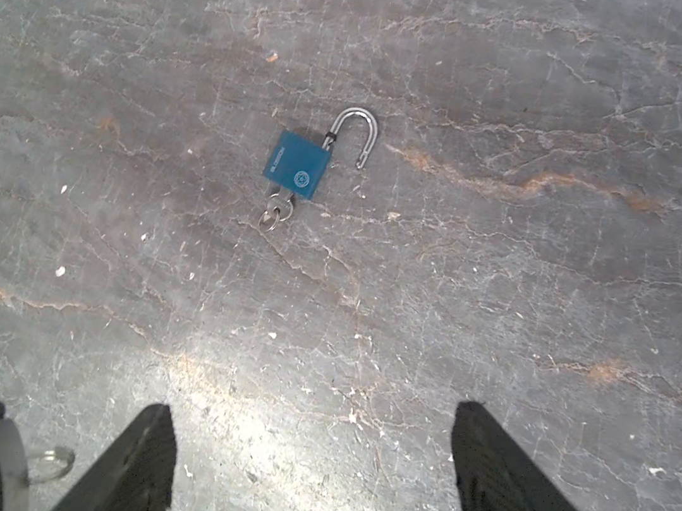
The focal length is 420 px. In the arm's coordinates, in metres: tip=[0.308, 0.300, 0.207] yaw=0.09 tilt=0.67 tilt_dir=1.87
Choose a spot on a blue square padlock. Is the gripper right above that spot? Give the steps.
Blue square padlock: pixel (296, 165)
Spot straight below the gripper: (356, 330)
Offset right in the image ≈ -0.039 m
Offset up in the image ≈ 0.103 m
Image right, in the arm's axes = (cos(yaw), sin(yaw)) = (cos(0.09), sin(0.09)) = (0.996, 0.090)
Image up, in the arm's axes = (-sin(yaw), cos(yaw)) = (-0.090, 0.996)
Move = offset right × image right + offset up × image up = -0.039 × (0.996, 0.090) + 0.103 × (-0.090, 0.996) = (-0.048, 0.099) m
Target = tip + move = (0.308, 0.300) + (-0.048, 0.099) = (0.260, 0.399) m
Distance to move = √((-0.048)² + 0.099²) = 0.110 m
Lined up (within 0.02 m)? 0.110 ≥ 0.02, so no
